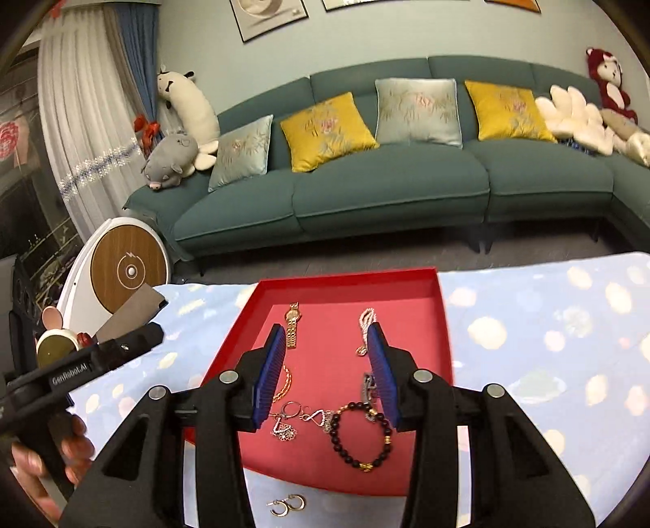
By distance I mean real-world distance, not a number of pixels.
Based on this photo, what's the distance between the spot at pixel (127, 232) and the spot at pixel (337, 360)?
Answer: 1167 mm
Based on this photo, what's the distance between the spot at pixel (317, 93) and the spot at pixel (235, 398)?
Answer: 1551 mm
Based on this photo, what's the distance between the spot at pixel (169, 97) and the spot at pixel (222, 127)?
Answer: 574 mm
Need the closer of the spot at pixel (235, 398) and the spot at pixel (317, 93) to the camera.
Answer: the spot at pixel (235, 398)
